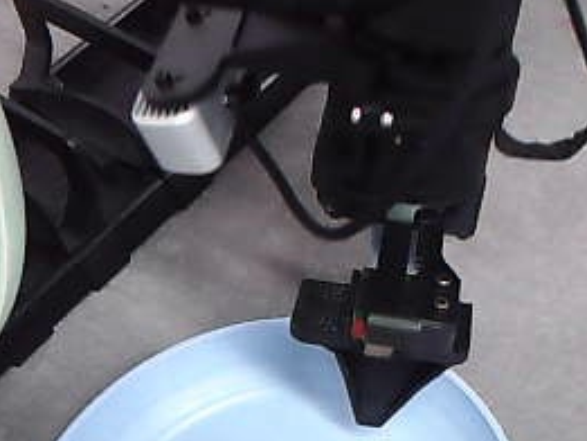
the spot at pixel x=194, y=424 depth from viewpoint: 44.5 cm
the spot at pixel x=304, y=379 depth estimate: 44.6 cm
far object the spot at pixel x=333, y=14 vs the spot at pixel x=66, y=406: The spot at pixel x=66, y=406
closer one (the spot at pixel x=70, y=102, the spot at pixel x=176, y=354): The spot at pixel x=176, y=354
lens-to-spot at pixel x=52, y=12 distance: 53.6 cm
